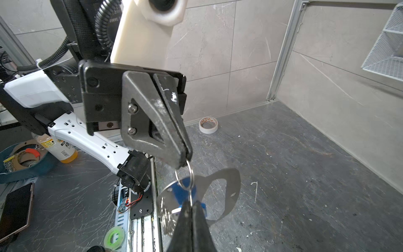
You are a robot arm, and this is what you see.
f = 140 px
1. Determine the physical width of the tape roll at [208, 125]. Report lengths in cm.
9.4 centimeters.
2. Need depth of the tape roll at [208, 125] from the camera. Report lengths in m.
0.689 meters.
